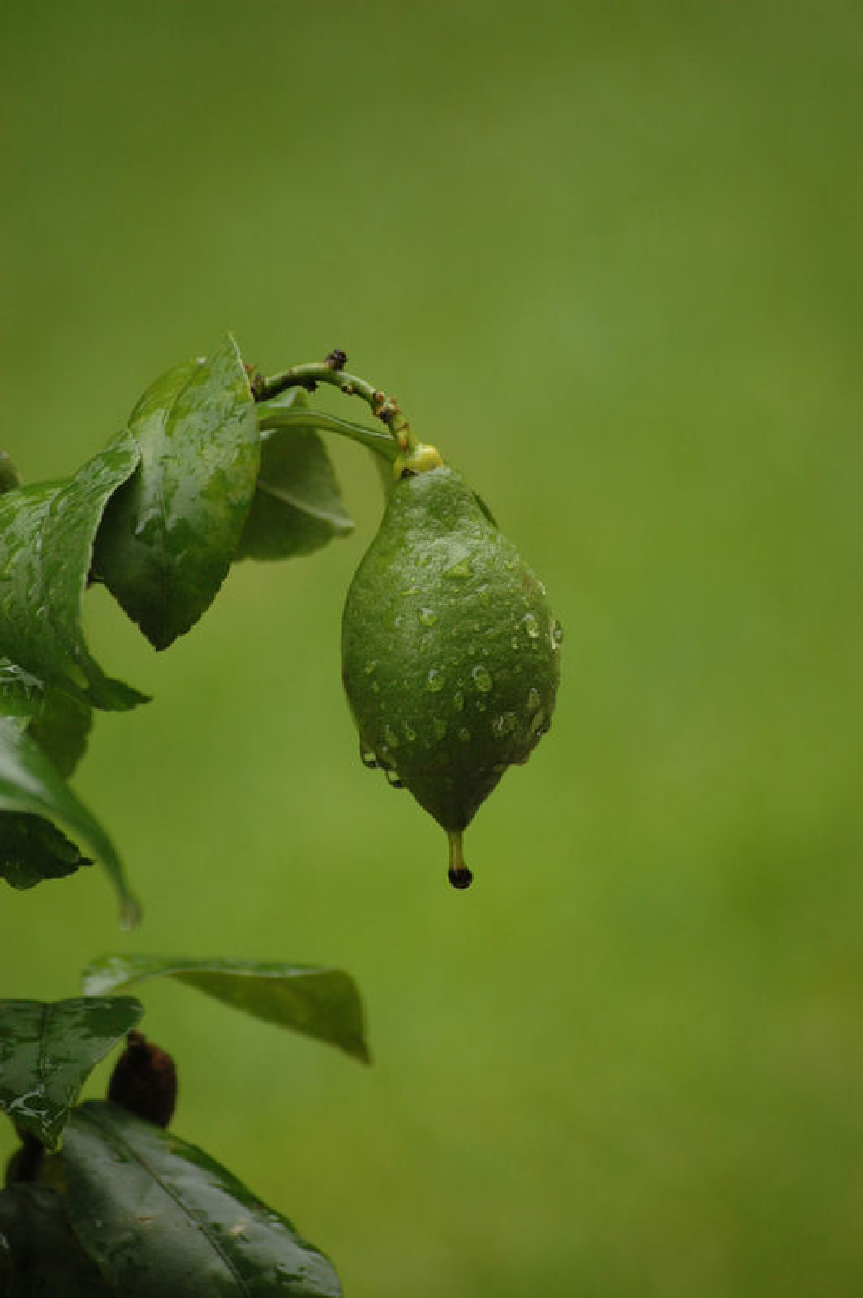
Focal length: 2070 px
- nearest to cam (the lemon stem seen at x=344, y=385|the brown bud seen at x=145, y=1081): The lemon stem.
- longest extent of the green lemon seen at x=446, y=651: 6.5 centimetres.
- width of the brown bud seen at x=145, y=1081: 1.3 centimetres.
